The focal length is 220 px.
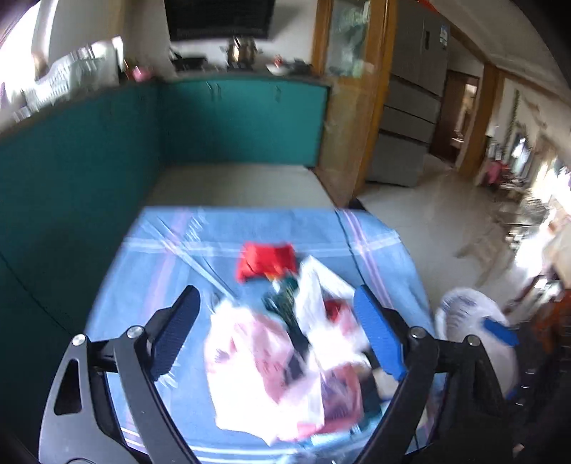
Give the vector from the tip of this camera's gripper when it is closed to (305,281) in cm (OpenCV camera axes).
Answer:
(2.6, 1.2, 6.2)

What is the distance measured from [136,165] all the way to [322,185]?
1346 mm

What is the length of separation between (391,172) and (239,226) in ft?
6.003

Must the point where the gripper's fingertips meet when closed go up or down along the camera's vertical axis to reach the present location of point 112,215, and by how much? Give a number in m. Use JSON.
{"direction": "up", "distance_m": 0.104}

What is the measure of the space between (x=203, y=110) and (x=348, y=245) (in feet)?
4.936

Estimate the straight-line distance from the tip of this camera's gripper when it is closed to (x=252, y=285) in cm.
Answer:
19.6

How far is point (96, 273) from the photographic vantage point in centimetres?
68.7

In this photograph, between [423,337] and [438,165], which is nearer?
[423,337]

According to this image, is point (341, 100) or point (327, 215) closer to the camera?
point (327, 215)

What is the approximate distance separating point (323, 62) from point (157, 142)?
151.7 centimetres

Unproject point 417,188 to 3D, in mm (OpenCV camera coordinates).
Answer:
(1493, -441, 1962)

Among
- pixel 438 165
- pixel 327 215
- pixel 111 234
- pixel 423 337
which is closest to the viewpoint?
pixel 423 337

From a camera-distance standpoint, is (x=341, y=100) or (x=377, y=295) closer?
(x=377, y=295)

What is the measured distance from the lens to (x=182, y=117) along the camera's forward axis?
54.63 inches

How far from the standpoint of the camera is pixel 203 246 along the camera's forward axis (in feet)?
1.197

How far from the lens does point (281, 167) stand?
183.0 centimetres

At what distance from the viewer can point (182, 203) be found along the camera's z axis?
1305 mm

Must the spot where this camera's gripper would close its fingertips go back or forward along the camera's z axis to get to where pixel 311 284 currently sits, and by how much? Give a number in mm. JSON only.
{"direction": "forward", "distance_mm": 58}

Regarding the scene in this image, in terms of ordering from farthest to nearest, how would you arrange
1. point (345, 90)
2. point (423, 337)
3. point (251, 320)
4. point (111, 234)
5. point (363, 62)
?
point (345, 90) → point (363, 62) → point (111, 234) → point (251, 320) → point (423, 337)

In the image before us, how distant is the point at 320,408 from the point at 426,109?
2.141 m

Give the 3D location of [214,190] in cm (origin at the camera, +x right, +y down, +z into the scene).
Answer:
(-43.4, -27.6, 146.9)

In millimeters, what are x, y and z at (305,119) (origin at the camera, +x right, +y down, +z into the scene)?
(224, -865, 1559)

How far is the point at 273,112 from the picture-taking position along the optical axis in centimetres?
149.1

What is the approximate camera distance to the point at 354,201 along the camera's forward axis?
153.6 cm

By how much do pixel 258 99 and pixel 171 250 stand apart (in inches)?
57.26

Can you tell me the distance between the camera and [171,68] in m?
1.422

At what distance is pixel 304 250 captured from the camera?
0.387 m
